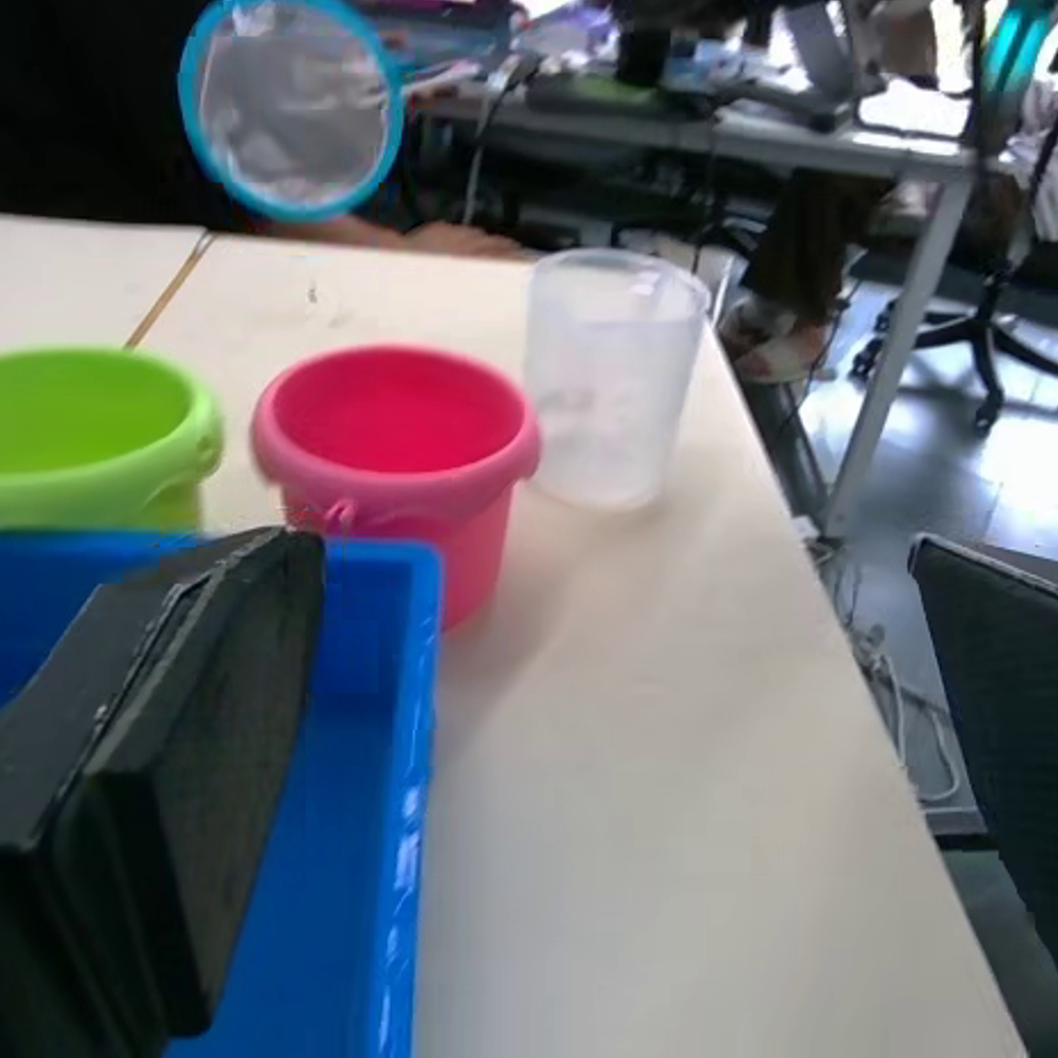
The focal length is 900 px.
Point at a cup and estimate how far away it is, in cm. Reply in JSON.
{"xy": [589, 391], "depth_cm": 43.0}
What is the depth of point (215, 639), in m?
0.069
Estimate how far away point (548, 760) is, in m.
0.326
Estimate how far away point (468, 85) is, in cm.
114.8
